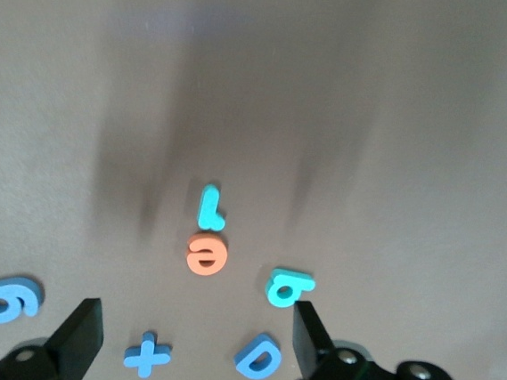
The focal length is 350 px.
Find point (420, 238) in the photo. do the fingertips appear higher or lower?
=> lower
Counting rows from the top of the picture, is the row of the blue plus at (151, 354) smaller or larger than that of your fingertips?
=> larger
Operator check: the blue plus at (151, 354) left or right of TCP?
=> left
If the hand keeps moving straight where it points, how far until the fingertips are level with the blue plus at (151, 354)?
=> 5.5 centimeters
